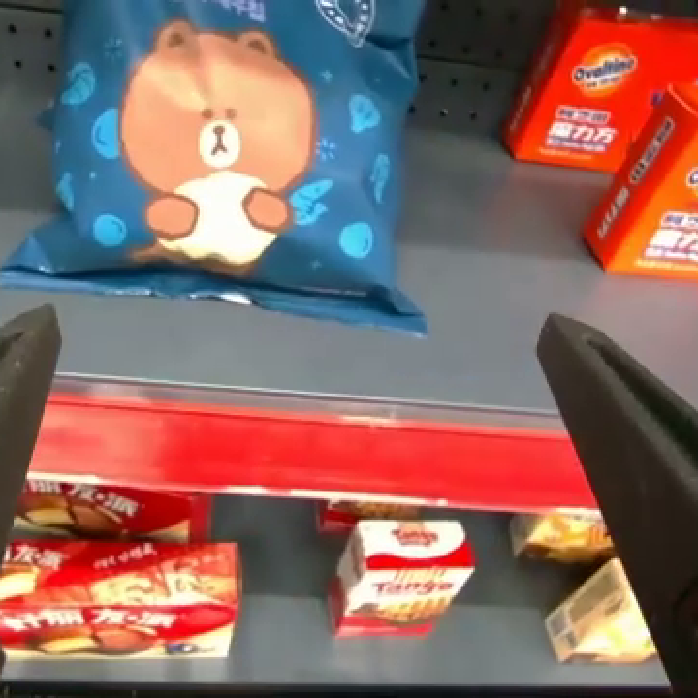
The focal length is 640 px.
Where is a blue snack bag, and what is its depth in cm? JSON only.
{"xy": [229, 107], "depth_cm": 27.4}
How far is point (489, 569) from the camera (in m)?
0.712
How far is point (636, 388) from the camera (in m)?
0.102
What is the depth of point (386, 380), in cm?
30.7
